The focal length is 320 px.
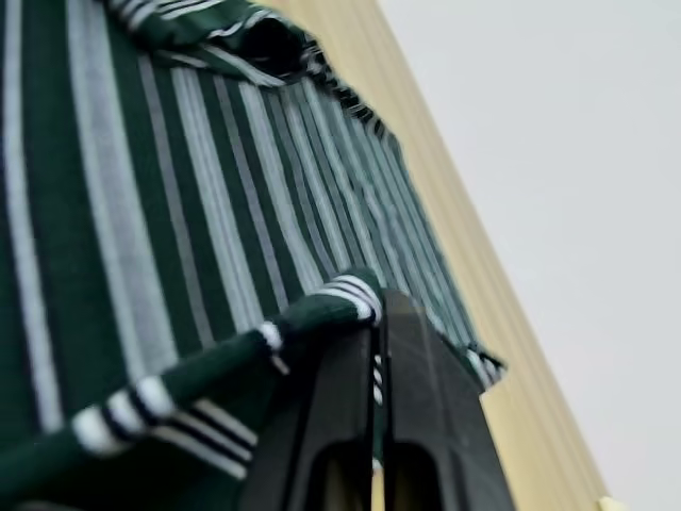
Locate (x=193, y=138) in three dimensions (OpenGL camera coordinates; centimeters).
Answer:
(-8.0, 7.0, -16.9)

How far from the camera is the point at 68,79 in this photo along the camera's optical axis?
139 millimetres

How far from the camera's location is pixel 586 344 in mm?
554

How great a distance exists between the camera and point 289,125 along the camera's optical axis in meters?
0.25

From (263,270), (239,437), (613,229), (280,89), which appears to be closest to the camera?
(239,437)

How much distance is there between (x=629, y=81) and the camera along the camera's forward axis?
52.3cm

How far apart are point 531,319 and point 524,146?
0.33 meters

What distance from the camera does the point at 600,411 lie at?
1.778 ft

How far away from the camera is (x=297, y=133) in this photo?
9.90 inches

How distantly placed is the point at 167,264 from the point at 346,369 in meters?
0.11

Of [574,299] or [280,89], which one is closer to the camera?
[280,89]

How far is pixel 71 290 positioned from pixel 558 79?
0.75m

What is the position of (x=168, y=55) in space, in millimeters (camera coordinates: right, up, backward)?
(-103, 126, -188)

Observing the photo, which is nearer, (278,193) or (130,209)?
(130,209)

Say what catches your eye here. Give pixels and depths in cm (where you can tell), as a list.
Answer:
- T-shirt (161, 213): 14.3 cm
- tabletop (441, 213)

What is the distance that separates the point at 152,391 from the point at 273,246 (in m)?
0.12

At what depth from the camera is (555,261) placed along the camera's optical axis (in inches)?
22.89

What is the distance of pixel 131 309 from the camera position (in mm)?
129
